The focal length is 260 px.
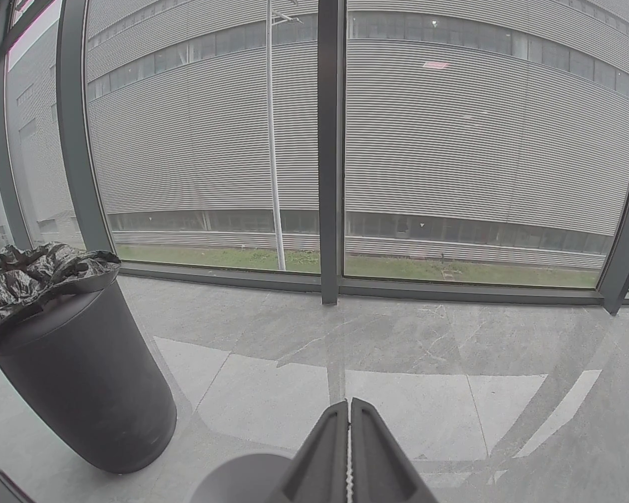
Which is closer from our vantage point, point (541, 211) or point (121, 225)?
point (541, 211)

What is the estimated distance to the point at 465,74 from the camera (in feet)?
1.058

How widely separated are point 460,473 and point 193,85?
70.6cm

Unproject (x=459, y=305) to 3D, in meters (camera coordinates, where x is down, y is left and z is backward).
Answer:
(0.099, -0.270, -0.430)

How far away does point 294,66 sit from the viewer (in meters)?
0.382

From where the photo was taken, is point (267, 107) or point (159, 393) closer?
point (159, 393)

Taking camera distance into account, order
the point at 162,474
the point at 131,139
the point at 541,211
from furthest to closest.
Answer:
the point at 131,139, the point at 541,211, the point at 162,474

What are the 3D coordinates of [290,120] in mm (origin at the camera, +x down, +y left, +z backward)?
(-227, 45, -422)

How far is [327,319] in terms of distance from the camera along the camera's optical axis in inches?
16.74

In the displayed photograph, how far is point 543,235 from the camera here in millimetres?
382

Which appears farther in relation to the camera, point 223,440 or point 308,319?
point 308,319

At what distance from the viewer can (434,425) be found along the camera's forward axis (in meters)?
0.231

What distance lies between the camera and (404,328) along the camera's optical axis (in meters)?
0.391

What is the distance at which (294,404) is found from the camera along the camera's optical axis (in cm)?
27.9

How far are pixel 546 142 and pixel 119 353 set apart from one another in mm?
653

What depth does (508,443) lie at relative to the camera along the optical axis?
0.617 feet

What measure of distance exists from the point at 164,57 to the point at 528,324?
2.864 feet

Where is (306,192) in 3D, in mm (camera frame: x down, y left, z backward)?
(-107, 15, -468)

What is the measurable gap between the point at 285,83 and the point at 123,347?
0.437m

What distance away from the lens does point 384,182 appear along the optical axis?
0.428m

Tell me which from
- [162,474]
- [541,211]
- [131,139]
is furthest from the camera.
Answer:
[131,139]

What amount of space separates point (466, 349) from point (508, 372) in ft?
0.235

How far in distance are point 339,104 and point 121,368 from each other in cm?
42.0
